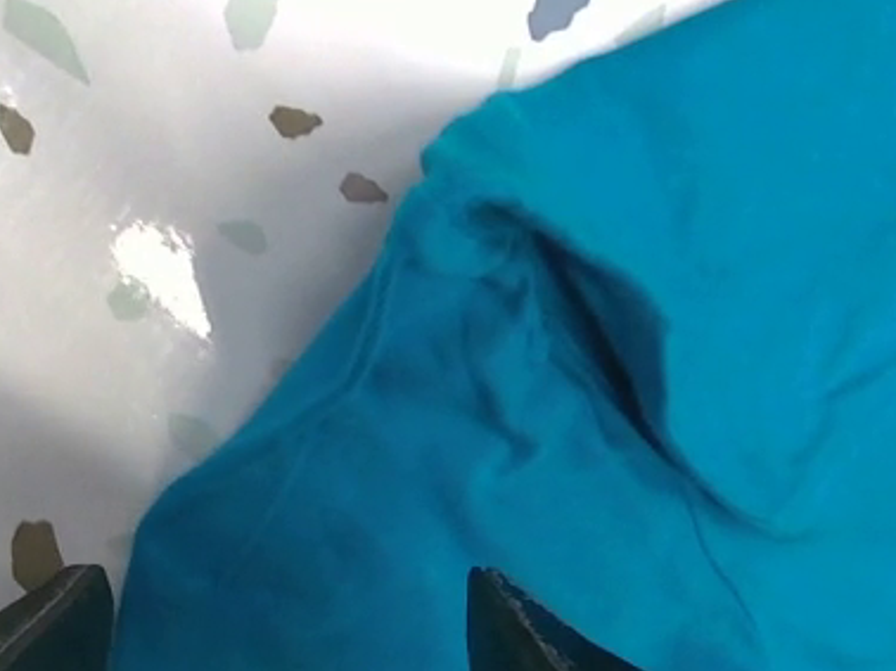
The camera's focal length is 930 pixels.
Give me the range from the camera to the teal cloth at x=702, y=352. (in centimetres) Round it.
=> Roughly 19 centimetres from the viewpoint.
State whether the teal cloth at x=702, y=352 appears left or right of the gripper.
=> I'd say right.
